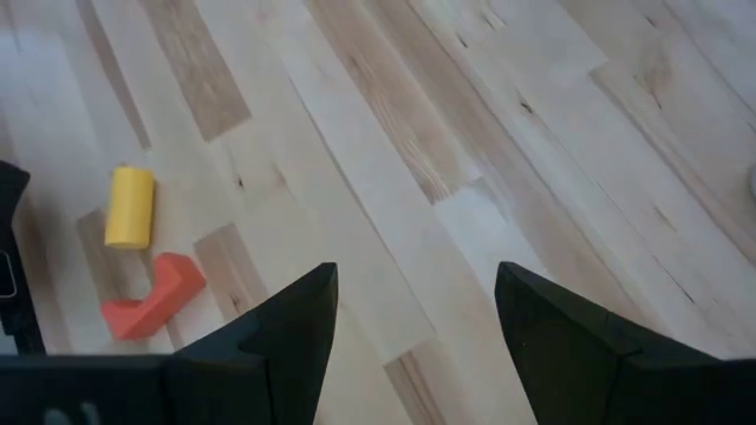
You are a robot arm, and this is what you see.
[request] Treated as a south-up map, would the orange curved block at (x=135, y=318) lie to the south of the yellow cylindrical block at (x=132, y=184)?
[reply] no
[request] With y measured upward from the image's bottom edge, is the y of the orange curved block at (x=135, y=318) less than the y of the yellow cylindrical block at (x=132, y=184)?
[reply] yes
